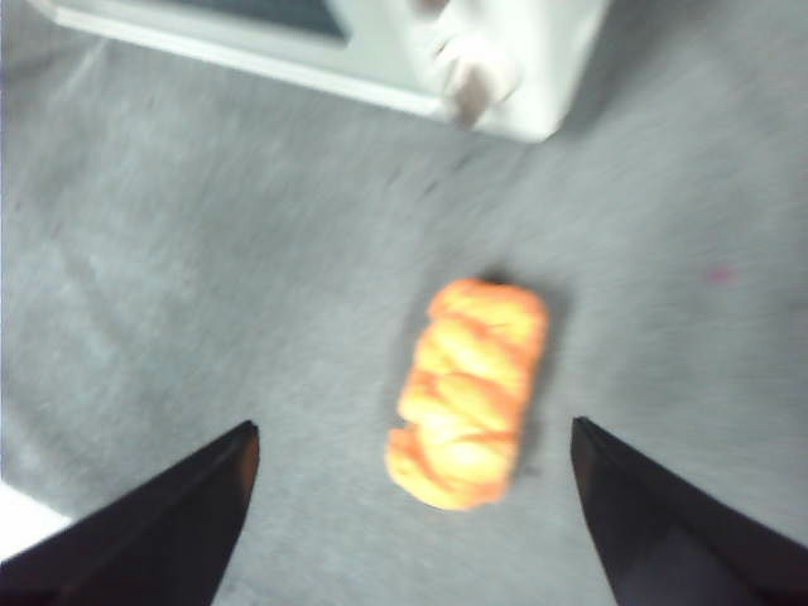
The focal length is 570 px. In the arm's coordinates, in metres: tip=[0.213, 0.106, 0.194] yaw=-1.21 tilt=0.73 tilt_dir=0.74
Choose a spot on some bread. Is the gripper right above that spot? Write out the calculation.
Bread: pixel (470, 392)
Where the gripper would land: (515, 460)
Offset right in the picture ≈ -0.018 m
Offset up in the picture ≈ 0.030 m
Picture right, in the arm's axes = (cos(yaw), sin(yaw)) = (cos(-1.21), sin(-1.21)) = (0.353, -0.936)
Picture up, in the arm's axes = (-sin(yaw), cos(yaw)) = (0.936, 0.353)
Move = offset right × picture right + offset up × picture up = -0.018 × (0.353, -0.936) + 0.030 × (0.936, 0.353) = (0.022, 0.027) m
Target = tip + move = (0.213, 0.106) + (0.022, 0.027) = (0.235, 0.133) m
Distance to move = √(0.022² + 0.027²) = 0.035 m
Lined up (within 0.02 m)? 0.035 ≥ 0.02, so no
